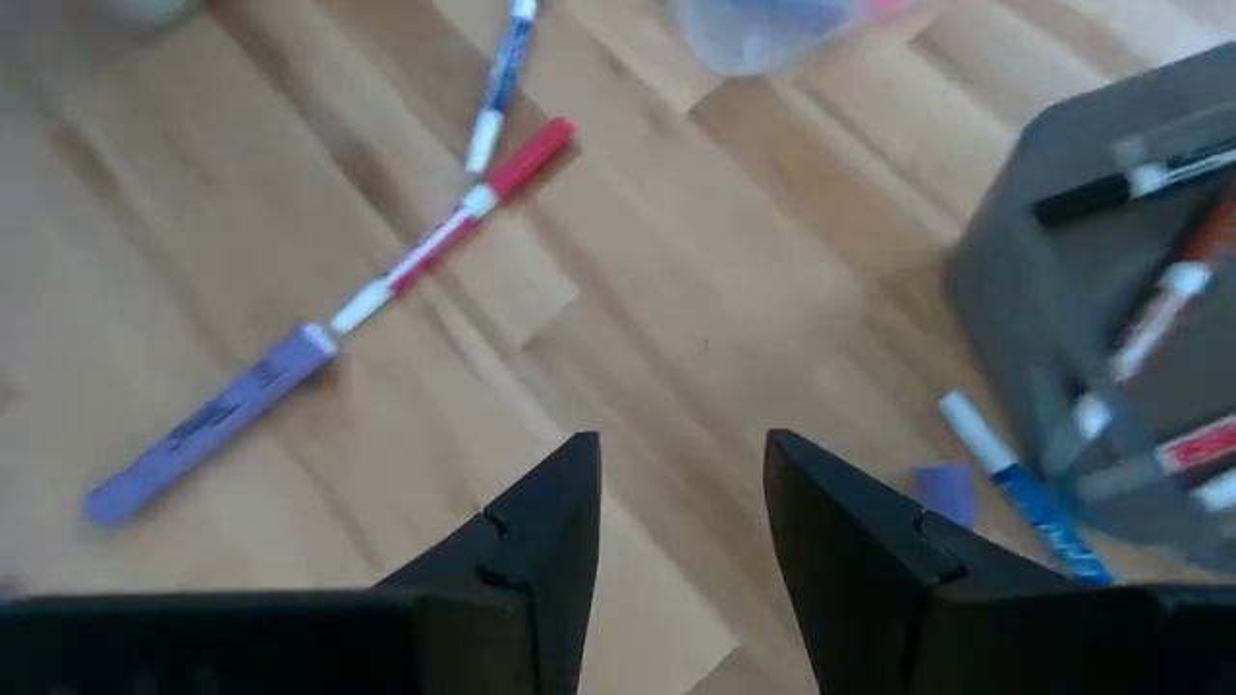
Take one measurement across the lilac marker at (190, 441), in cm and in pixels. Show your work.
True size ≈ 12.3 cm
Edge pixels: (90, 522), (329, 332)
Size in pixels = √((329 - 90)² + (522 - 332)²) = 305 px
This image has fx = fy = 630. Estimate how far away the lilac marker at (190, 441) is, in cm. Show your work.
Distance = focal length × true size / size in pixels = 630 × 12.3 / 305 = 25.4 cm
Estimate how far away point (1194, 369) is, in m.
0.227
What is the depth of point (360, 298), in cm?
27.3
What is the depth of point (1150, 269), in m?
0.236
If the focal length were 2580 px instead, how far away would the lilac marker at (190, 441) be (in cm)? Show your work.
Distance = focal length × true size / size in pixels = 2580 × 12.3 / 305 = 104.0 cm
